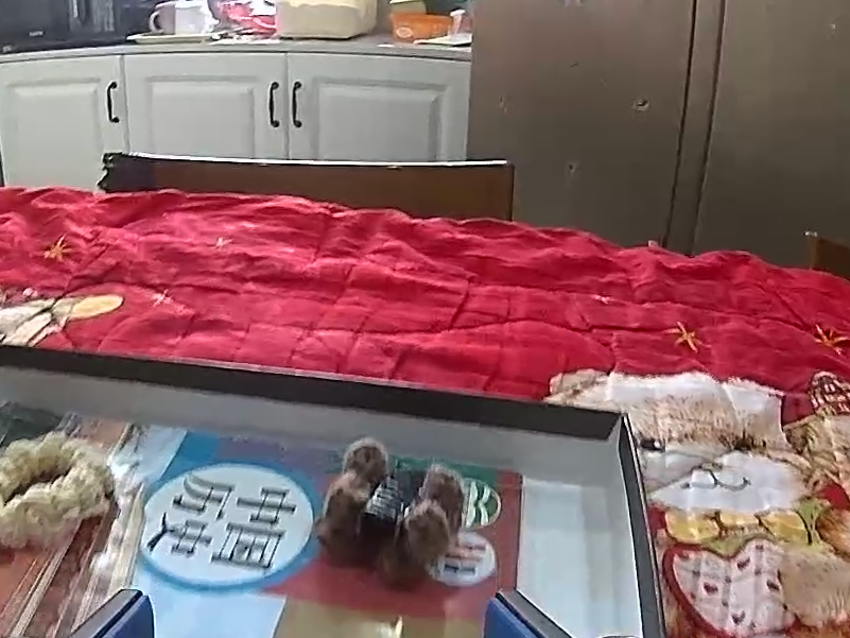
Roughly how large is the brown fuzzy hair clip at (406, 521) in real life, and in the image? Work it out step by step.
True size ~ 4.9 cm
Edge pixels: (329, 489), (454, 541)
Size in the image = sqrt((454 - 329)**2 + (541 - 489)**2) = 135 px
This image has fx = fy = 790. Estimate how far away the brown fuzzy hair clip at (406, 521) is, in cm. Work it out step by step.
Distance = focal length * true size / size in the image = 790 * 4.9 / 135 = 28.7 cm
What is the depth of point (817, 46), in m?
1.080
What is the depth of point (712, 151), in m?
1.243
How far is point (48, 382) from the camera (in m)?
0.389
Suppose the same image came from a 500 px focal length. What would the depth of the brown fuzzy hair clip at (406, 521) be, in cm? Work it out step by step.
Distance = focal length * true size / size in the image = 500 * 4.9 / 135 = 18.1 cm
